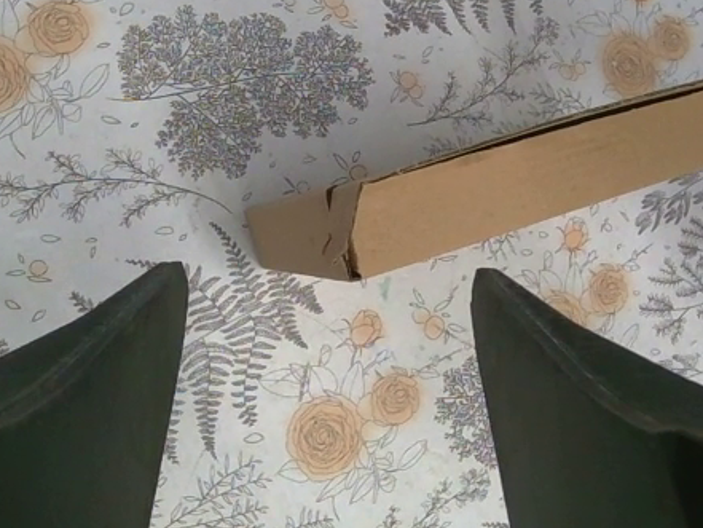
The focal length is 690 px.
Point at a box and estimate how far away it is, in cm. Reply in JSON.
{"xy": [356, 230], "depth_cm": 21.8}
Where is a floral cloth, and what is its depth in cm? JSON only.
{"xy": [59, 26], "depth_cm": 32.9}
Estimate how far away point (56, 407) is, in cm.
8.0
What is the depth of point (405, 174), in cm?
22.3
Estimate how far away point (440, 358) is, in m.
0.37
